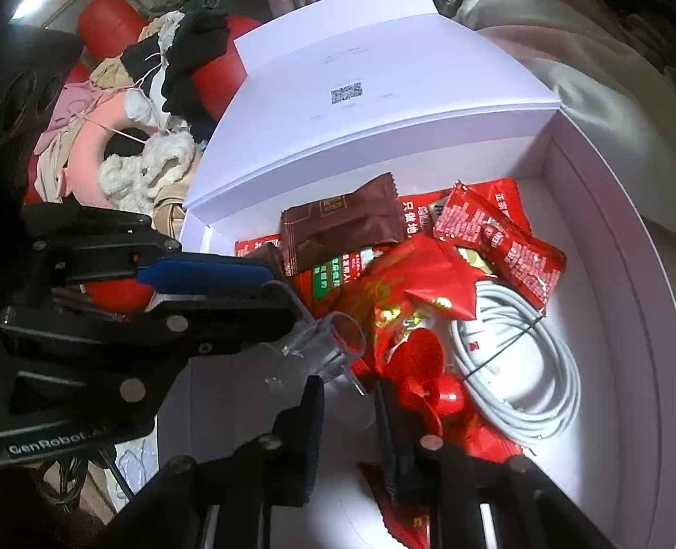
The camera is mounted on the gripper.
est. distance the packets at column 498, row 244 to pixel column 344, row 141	9.6 cm
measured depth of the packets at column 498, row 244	13.7 cm
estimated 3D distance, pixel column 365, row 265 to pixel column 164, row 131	61.7 cm
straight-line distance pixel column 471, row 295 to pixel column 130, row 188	67.0 cm
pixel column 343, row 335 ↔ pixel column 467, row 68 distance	17.7 cm
